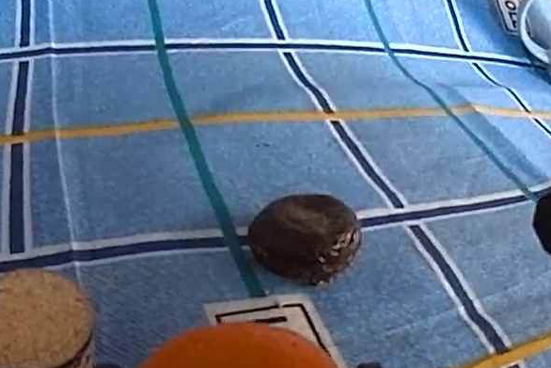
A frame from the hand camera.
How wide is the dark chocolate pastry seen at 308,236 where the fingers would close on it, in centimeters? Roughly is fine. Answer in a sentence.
A grasp on the dark chocolate pastry seen at 308,236 requires a jaw opening of about 4cm.
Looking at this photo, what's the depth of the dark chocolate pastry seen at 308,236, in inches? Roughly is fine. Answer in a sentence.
The depth of the dark chocolate pastry seen at 308,236 is 7in.
